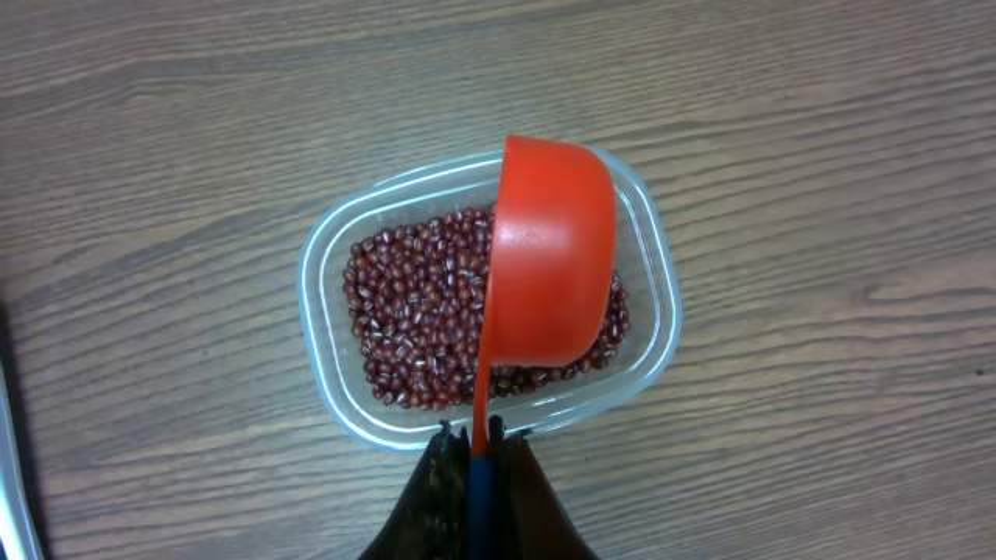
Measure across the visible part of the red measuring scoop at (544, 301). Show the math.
True size ≈ 2.8 cm
Endpoints: (485, 294), (604, 308)
Apparent size = sqrt((604 - 485)^2 + (308 - 294)^2) = 120 px
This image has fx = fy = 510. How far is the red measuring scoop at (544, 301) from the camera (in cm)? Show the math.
Depth = focal length * true size / apparent size = 510 * 2.8 / 120 = 11.9 cm
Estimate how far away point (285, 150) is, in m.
0.292
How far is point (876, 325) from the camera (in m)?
0.295
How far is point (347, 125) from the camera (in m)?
0.295
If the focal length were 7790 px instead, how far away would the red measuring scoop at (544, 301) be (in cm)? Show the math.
Depth = focal length * true size / apparent size = 7790 * 2.8 / 120 = 181.8 cm
